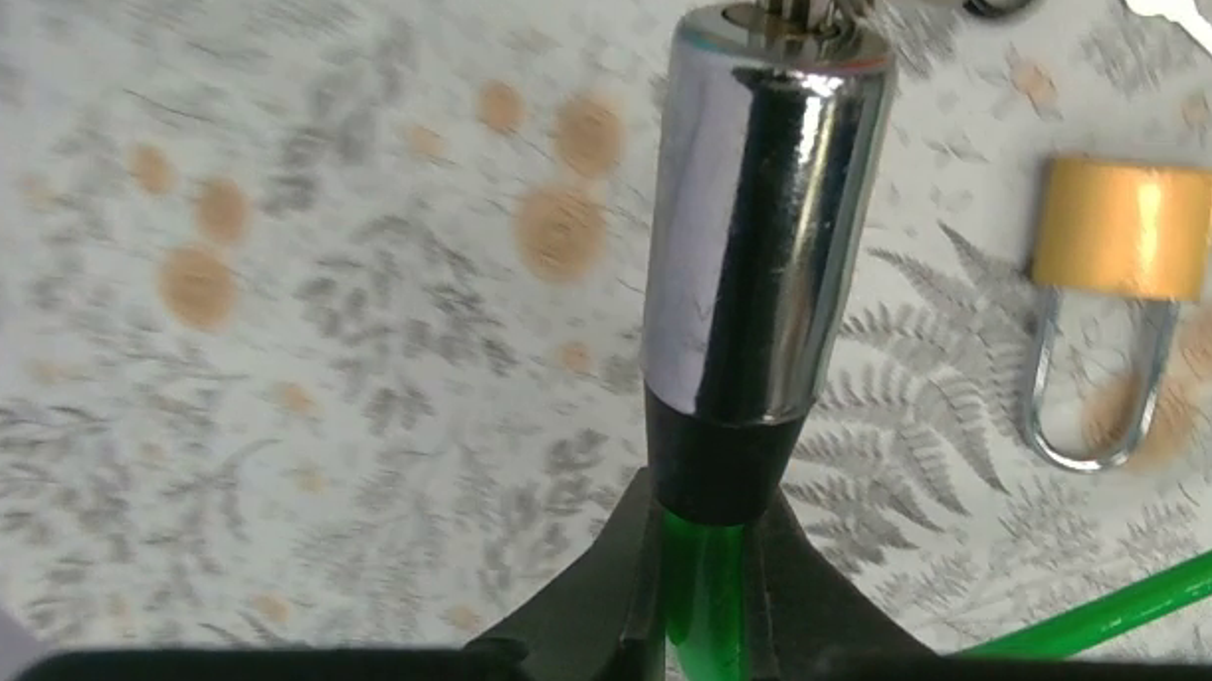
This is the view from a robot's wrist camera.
To reach the chrome cylinder, the brass padlock would have to move horizontally in the image, toward the left.
the depth move for the chrome cylinder to reach the brass padlock, relative to the camera, is farther
